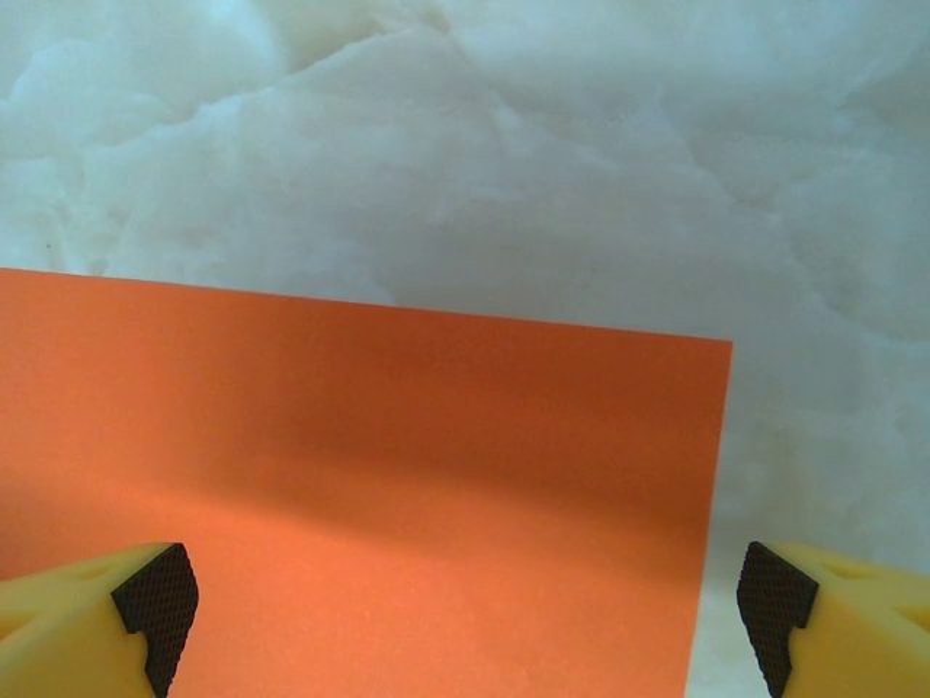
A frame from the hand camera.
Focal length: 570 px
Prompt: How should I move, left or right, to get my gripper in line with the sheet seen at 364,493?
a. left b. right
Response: a

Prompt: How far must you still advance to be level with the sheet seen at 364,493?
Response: 23 mm

